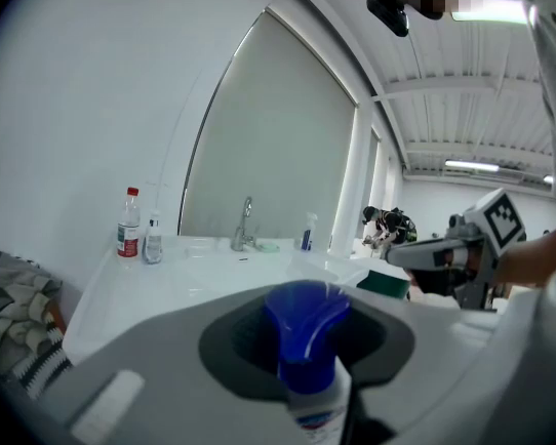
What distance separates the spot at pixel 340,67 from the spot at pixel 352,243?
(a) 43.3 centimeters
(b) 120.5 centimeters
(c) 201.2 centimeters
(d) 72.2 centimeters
c
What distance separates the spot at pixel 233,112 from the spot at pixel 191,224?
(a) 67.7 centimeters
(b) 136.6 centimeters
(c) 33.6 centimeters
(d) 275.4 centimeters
a
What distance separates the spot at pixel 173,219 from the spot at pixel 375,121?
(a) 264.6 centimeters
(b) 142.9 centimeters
a
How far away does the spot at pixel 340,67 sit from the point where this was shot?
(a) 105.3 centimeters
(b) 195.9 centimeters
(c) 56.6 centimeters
a
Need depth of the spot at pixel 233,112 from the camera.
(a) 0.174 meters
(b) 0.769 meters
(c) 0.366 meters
b
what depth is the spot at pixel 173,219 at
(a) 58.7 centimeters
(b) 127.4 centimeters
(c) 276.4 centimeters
a
